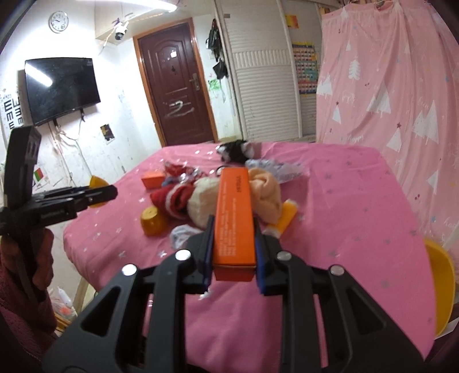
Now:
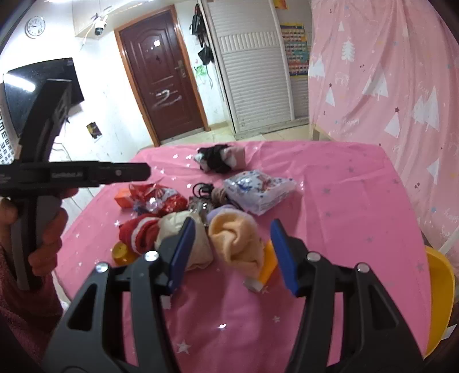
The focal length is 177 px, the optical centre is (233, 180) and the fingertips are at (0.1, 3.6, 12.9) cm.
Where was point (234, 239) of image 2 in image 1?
[264, 183]
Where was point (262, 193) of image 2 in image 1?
[279, 166]
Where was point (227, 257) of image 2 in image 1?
[257, 197]
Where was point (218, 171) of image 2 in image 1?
[238, 161]
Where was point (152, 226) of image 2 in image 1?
[187, 187]
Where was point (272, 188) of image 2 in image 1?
[286, 165]
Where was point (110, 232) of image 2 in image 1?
[135, 206]
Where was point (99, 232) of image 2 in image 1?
[122, 207]
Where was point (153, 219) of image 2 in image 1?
[187, 185]
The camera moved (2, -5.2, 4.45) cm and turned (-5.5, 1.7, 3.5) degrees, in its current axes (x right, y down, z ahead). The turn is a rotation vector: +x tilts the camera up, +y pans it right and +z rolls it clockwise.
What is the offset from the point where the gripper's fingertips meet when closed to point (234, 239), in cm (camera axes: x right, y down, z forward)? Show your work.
Match in image 1: (264, 183)
Lens distortion: small
Without the rotation = (264, 183) rotated by (5.5, -1.7, -3.5) degrees = (258, 164)
Disparity in y = 164 − 239 = -75 px
Pixels from centre = 164 − 180 = -16 px
Depth = (focal length × move down − pixels from centre × move ahead) / disparity = (177 × (-5.2) − (-16) × 4.45) / (-75) = (-920.4 − (-71.2)) / (-75) = -849.2 / (-75) = 11.3 cm
Right of the camera = (x − centre x) × depth / focal length = (234 − 233) × 11.3 / 177 = 0.1 cm
Down from the camera = (y − centre y) × depth / focal length = (239 − 180) × 11.3 / 177 = 3.8 cm
From the fingertips = (right, down, depth) − fingertips = (0.1, 3.8, 11.3) − (0.1, 3.6, 12.9) = (0.0, 0.2, -1.6) cm
Between the fingers? yes
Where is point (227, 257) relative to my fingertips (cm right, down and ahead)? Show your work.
Match in image 1: (257, 197)
Lens distortion: too large to triangulate
Depth by eye ≈ 11.0 cm
Right of the camera ≈ -0.4 cm
Down from the camera ≈ 5.1 cm
From the fingertips = (right, down, depth) − fingertips = (-0.4, 5.1, 11.0) − (0.1, 3.6, 12.9) = (-0.5, 1.5, -1.9) cm
Between the fingers? yes
